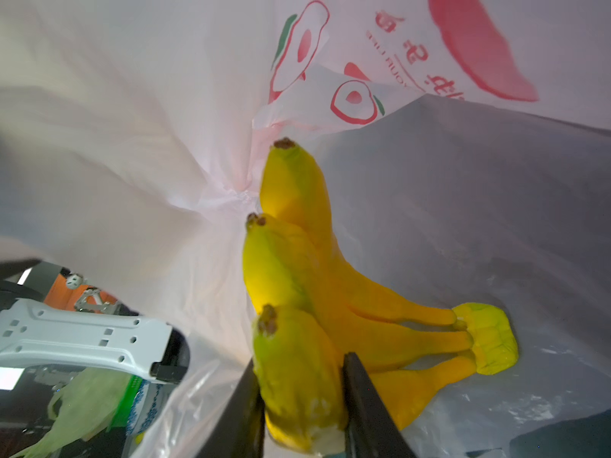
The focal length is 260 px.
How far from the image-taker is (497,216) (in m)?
0.225

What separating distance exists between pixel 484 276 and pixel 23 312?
0.436 m

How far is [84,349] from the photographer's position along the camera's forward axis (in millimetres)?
257

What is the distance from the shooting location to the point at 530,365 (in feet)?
0.573

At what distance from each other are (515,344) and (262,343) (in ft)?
0.565

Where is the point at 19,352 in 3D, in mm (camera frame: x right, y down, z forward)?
(-276, 111, 247)

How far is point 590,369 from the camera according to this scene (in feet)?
0.509

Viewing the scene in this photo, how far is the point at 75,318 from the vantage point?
0.871ft

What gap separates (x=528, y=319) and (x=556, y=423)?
0.185ft

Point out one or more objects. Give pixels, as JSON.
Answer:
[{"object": "bag", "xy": [124, 119]}]

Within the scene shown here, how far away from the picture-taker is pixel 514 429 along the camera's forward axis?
17.0cm

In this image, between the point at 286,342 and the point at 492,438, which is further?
the point at 492,438

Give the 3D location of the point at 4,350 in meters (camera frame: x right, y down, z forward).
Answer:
(-0.288, 0.108, 0.244)

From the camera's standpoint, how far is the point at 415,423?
211 mm

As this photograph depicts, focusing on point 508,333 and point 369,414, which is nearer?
point 369,414

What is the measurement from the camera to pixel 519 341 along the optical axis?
0.603 feet

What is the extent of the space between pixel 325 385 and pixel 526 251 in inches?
8.28
